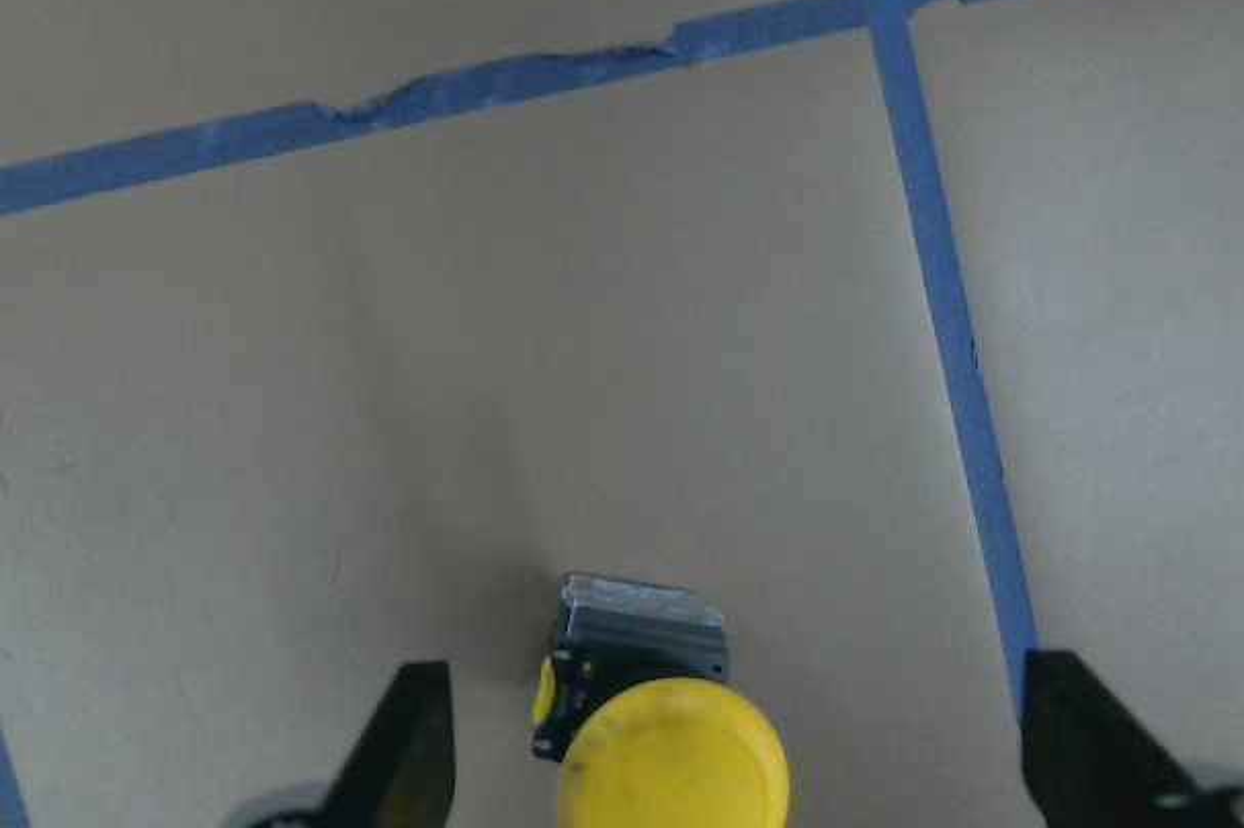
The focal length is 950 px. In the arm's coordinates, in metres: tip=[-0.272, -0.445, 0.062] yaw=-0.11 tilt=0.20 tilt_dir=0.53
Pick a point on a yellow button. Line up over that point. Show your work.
Yellow button: pixel (667, 751)
Going straight down, the gripper lands at: (730, 681)
Gap right in the image ≈ -0.012 m
Gap up in the image ≈ -0.006 m
Image right, in the arm's axes = (cos(yaw), sin(yaw)) = (cos(-0.11), sin(-0.11)) = (0.994, -0.110)
Image up, in the arm's axes = (-sin(yaw), cos(yaw)) = (0.110, 0.994)
Move = gap right * image right + gap up * image up = -0.012 * (0.994, -0.110) + (-0.006) * (0.110, 0.994) = (-0.013, -0.005) m
Goal = tip + move = (-0.272, -0.445) + (-0.013, -0.005) = (-0.285, -0.450) m
Distance to move = sqrt((-0.013)^2 + (-0.005)^2) = 0.014 m
Lined up before the move (within 0.02 m)? 0.014 < 0.02, so yes
